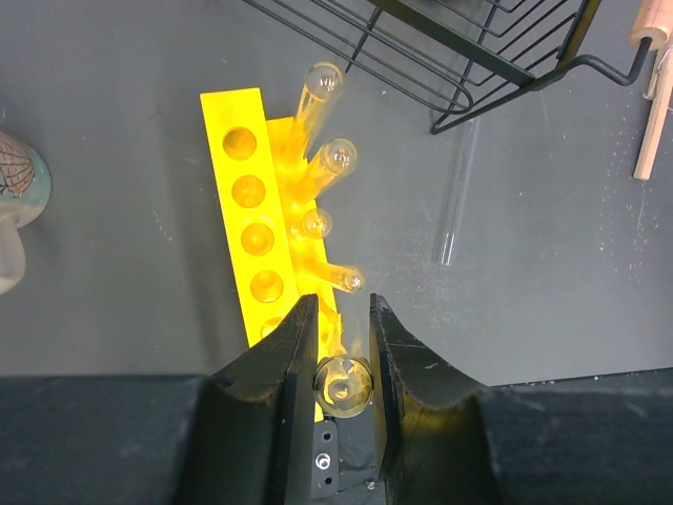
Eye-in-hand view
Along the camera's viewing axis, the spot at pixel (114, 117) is 334 mm out.
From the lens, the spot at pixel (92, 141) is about 331 mm away.
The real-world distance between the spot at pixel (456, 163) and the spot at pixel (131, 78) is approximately 296 mm.
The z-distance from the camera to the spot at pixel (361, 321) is 378 mm.
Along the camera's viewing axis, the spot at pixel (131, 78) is 336 mm out.
